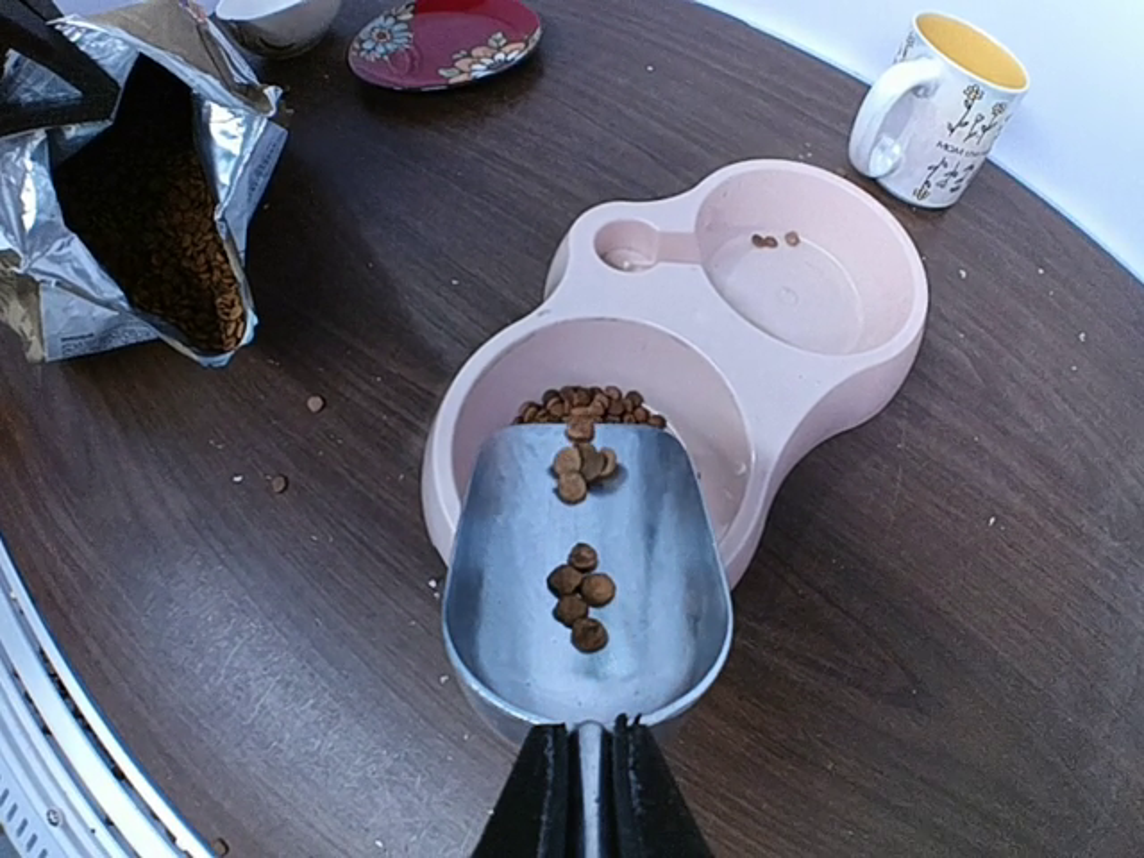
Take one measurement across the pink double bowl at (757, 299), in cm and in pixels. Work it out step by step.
Real span ≈ 13.3 cm
Opposite edges: (545, 290), (783, 476)
Span in the image = √((783 - 545)² + (476 - 290)²) = 302 px
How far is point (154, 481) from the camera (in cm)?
28.1
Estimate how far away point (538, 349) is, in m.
0.268
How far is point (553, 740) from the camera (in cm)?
8.3
